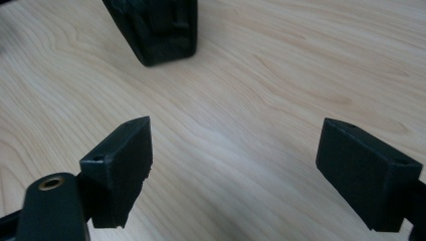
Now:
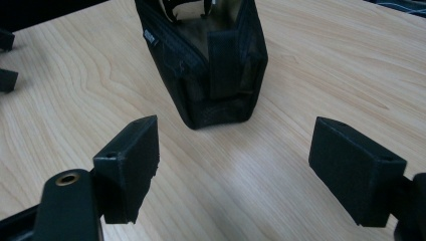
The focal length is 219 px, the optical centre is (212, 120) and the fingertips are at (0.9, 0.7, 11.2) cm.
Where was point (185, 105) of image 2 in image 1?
[136, 43]
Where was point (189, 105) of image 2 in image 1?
[140, 43]
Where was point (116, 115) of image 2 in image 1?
[83, 65]
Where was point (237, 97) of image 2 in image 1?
[177, 32]
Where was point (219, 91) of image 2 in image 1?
[157, 22]
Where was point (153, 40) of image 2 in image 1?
out of view
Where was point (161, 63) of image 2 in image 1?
[110, 6]
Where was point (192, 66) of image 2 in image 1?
[134, 4]
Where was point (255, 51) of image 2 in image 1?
out of view
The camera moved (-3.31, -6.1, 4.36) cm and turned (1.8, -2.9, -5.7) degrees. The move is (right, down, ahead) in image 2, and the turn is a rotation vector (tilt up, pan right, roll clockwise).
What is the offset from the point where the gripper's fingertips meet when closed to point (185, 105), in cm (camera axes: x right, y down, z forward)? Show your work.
Match in image 1: (136, 43)
Lens distortion: small
Without the rotation = (136, 43) rotated by (-1.8, 2.9, 5.7) degrees = (156, 45)
Shift in y = 45 - 105 = -60 px
Pixels from centre = 45 - 120 = -75 px
Depth = (focal length · move down - pixels from centre · move ahead) / shift = (219 · (-6.1) - (-75) · 4.36) / (-60) = (-1335.9 - (-327)) / (-60) = -1008.9 / (-60) = 16.8 cm
Right of the camera = (x - centre x) · depth / focal length = (185 - 212) · 16.8 / 219 = -2.1 cm
Down from the camera = (y - centre y) · depth / focal length = (105 - 120) · 16.8 / 219 = -1.2 cm
From the fingertips = (right, down, depth) - fingertips = (-2.1, -1.2, 16.8) - (0.9, 0.7, 11.2) = (-3.0, -1.9, 5.6) cm
Between the fingers? no
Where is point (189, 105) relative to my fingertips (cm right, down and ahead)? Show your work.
Match in image 1: (140, 43)
Lens distortion: small
Without the rotation = (140, 43) rotated by (-1.8, 2.9, 5.7) degrees = (160, 46)
Shift in y = 46 - 105 = -59 px
Pixels from centre = 46 - 120 = -74 px
Depth = (focal length · move down - pixels from centre · move ahead) / shift = (219 · (-6.1) - (-74) · 4.36) / (-59) = (-1335.9 - (-322.64)) / (-59) = -1013.26 / (-59) = 17.2 cm
Right of the camera = (x - centre x) · depth / focal length = (189 - 212) · 17.2 / 219 = -1.8 cm
Down from the camera = (y - centre y) · depth / focal length = (105 - 120) · 17.2 / 219 = -1.2 cm
From the fingertips = (right, down, depth) - fingertips = (-1.8, -1.2, 17.2) - (0.9, 0.7, 11.2) = (-2.7, -1.9, 6.0) cm
Between the fingers? no
